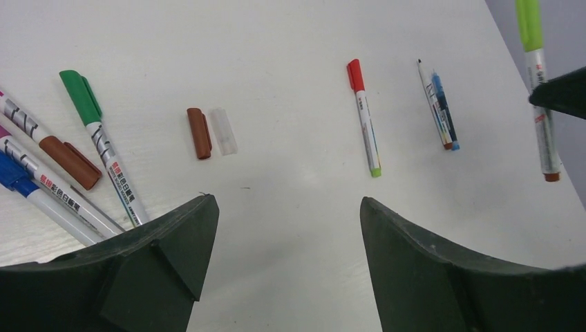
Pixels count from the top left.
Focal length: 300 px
Prompt: Measure longest side of the brown cap located at column 82, row 169. A rough figure will do. Don't use digits.
Response: Four centimetres.

Prompt: please estimate depth for the blue pen located at column 436, row 81
A rough figure will do. Don't use digits.
Response: Forty-two centimetres.

Prompt: Which one is closer up, the red cap located at column 354, row 72 or the brown cap located at column 82, row 169?
Response: The brown cap.

